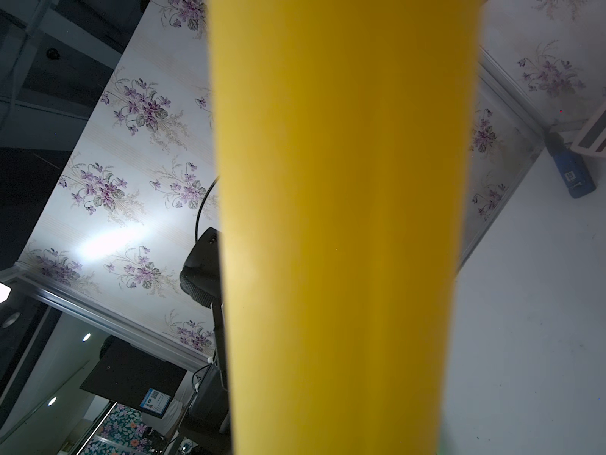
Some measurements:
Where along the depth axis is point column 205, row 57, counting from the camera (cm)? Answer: It's 60.6 centimetres away.
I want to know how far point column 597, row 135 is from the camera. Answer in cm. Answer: The camera is 45.5 centimetres from point column 597, row 135.
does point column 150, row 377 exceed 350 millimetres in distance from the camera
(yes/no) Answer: Yes
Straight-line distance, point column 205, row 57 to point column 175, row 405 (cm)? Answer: Around 92.6 centimetres, point to point.
